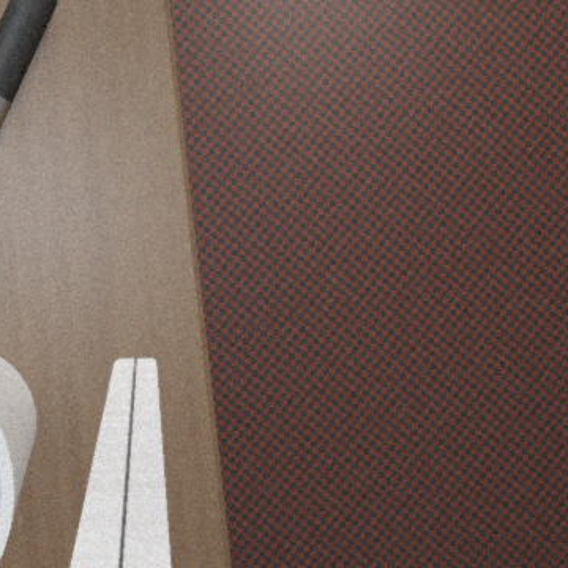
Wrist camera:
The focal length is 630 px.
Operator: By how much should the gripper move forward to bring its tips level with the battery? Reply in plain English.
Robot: Depth-wise, along the approach, the battery lies in front of the fingers by 0.125 meters.
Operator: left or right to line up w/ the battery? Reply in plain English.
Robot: To line up with the battery, the gripper must shift left.
